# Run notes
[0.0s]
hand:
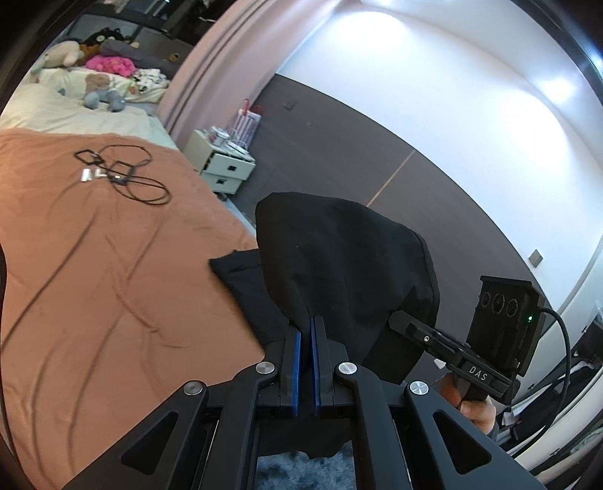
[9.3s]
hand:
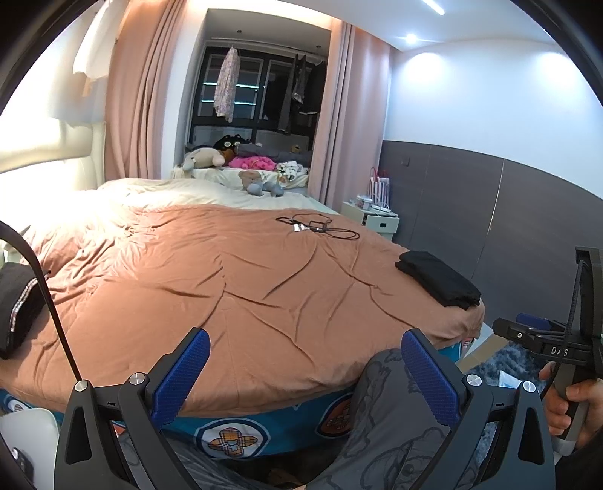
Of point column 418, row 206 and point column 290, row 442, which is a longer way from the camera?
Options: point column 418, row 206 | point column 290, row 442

point column 418, row 206

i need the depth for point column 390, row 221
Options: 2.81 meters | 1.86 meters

1.86 meters

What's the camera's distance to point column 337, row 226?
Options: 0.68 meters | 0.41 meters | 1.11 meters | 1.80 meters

1.11 meters

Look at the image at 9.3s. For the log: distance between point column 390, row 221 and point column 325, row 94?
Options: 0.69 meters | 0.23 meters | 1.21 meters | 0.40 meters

1.21 meters

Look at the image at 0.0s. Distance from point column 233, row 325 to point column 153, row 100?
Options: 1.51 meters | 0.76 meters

1.51 meters

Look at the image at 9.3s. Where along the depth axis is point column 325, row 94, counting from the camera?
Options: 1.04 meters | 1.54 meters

1.54 meters

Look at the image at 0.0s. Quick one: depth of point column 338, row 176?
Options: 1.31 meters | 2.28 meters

1.31 meters

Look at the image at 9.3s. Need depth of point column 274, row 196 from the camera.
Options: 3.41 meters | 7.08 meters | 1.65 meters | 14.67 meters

1.65 meters

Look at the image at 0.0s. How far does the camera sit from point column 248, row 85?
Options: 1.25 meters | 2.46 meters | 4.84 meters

1.25 meters

